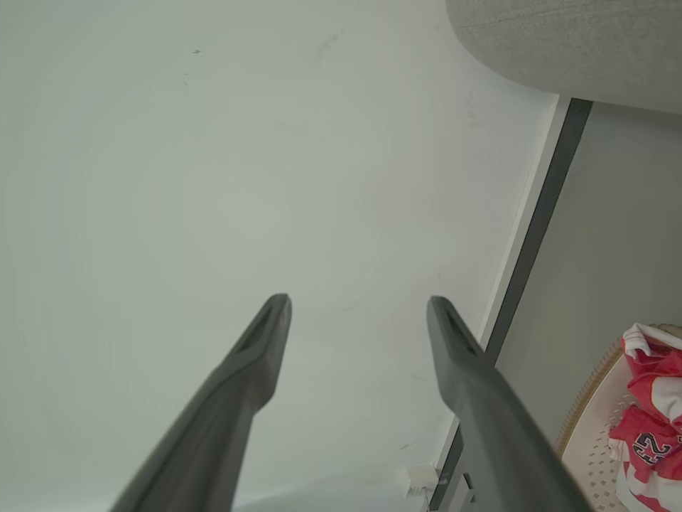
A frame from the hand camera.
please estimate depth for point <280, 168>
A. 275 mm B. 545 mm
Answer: B
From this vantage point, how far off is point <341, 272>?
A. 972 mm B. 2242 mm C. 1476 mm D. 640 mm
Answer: D
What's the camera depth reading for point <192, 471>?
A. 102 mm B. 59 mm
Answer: B
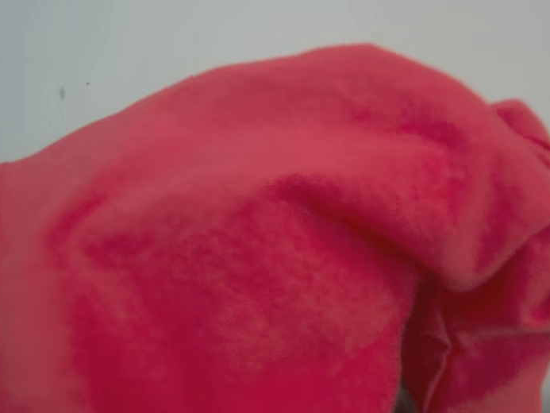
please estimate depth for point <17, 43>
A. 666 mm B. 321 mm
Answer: B
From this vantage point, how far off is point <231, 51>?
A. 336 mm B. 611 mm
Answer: A
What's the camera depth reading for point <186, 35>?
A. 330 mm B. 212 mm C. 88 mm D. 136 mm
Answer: A
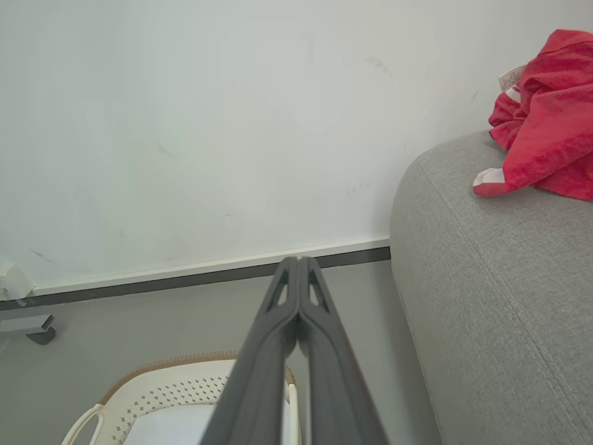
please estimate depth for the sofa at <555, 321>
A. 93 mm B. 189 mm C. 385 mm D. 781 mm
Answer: B
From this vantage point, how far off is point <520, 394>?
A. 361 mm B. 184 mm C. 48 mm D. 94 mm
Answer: B
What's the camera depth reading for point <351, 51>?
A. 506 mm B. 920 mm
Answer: A
